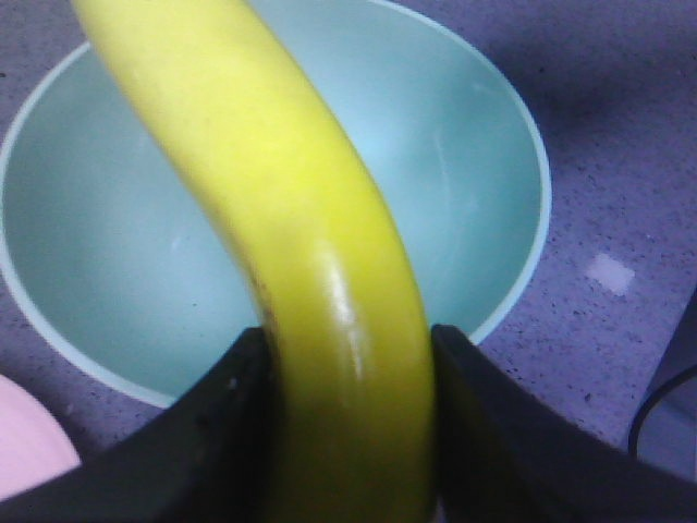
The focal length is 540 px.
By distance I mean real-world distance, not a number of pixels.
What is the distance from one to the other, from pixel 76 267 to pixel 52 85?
71 mm

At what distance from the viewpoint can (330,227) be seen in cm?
9.9

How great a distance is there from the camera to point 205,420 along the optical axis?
8.0 centimetres

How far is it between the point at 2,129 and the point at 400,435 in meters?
0.307

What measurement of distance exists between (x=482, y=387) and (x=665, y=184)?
30.7cm

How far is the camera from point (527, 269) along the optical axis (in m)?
0.180

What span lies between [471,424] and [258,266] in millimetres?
47

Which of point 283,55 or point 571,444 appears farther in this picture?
point 283,55

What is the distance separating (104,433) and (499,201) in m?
0.192

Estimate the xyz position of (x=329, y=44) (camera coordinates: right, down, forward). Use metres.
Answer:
(-0.010, -0.099, 0.272)

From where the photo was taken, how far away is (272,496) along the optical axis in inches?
4.06

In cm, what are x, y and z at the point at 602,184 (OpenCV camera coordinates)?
(15.5, -3.4, 33.0)

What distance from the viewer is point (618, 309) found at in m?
0.285

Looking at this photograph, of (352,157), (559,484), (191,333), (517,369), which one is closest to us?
(559,484)

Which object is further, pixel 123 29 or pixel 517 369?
pixel 517 369

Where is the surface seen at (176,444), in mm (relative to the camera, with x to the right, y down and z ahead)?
(-24, 28, 74)

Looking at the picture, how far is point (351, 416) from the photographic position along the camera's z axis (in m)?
0.096

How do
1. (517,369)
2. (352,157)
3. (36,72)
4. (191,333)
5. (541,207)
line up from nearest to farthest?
1. (352,157)
2. (541,207)
3. (191,333)
4. (517,369)
5. (36,72)

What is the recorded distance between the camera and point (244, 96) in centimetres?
10.3

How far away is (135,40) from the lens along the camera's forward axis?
0.354 feet

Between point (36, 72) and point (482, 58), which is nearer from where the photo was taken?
point (482, 58)

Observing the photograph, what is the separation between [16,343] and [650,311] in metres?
0.312

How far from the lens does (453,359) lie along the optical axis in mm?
99
